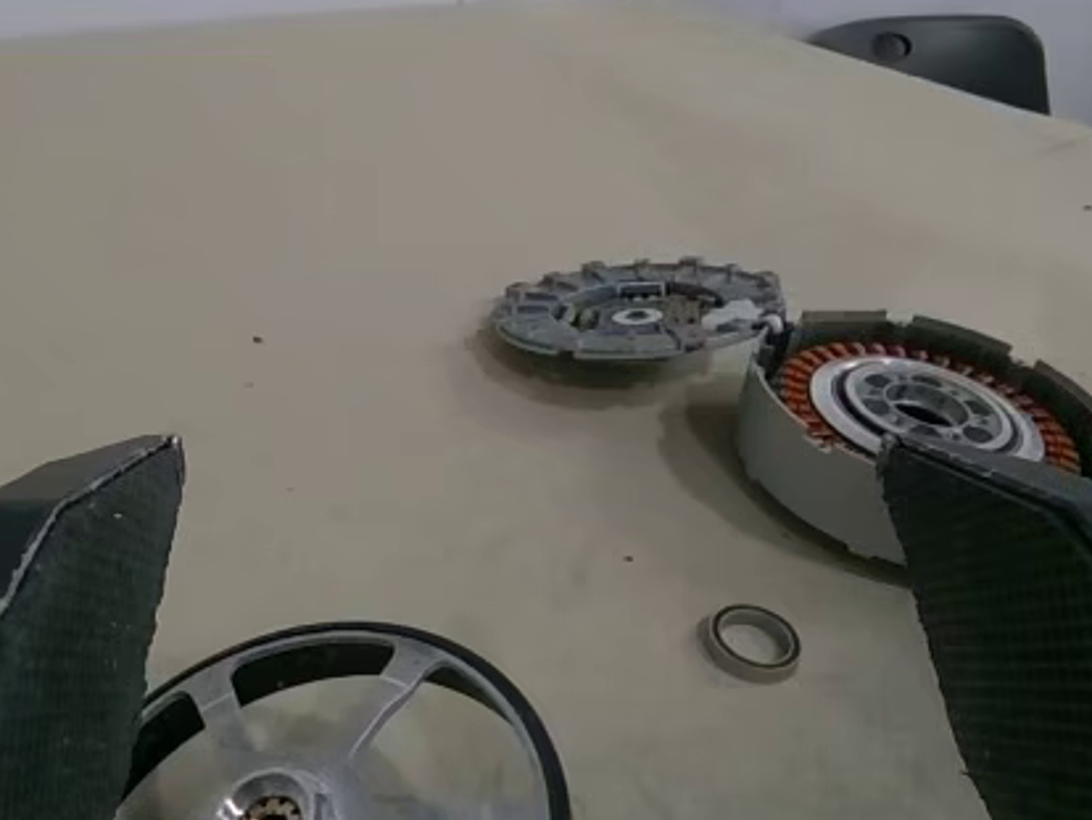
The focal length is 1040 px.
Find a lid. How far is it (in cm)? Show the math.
Location: (634, 312)
Endpoints: (497, 309), (784, 309)
Span in pixels = 784 - 497 = 287 px
Physical span ≈ 8.7 cm
Depth = focal length * physical span / span in pixels = 1040 * 8.7 / 287 = 31.5 cm
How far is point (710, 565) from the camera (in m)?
0.235
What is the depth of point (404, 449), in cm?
27.0
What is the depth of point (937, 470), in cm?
9.3
